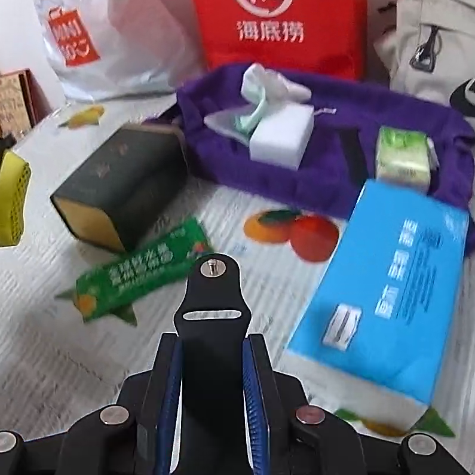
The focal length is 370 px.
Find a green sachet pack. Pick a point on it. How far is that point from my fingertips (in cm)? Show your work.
Where the fingertips would meet: at (214, 353), depth ~ 12.9 cm
Green sachet pack: at (145, 275), depth ~ 30.9 cm
Forward = object depth - fingertip depth = 30.9 - 12.9 = 18.0 cm
Right of the fingertips ~ -5.7 cm
Down from the fingertips ~ -1.6 cm
Total distance = sqrt(forward**2 + right**2 + down**2) = sqrt(18.0**2 + (-5.7)**2 + (-1.6)**2) = 18.9 cm
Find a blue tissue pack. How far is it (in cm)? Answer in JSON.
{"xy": [384, 293], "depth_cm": 19.5}
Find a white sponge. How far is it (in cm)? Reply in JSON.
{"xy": [279, 138], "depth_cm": 34.6}
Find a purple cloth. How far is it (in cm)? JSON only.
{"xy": [324, 144], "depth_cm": 38.1}
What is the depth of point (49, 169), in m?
0.458
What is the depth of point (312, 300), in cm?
20.7
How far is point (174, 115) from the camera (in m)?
0.432
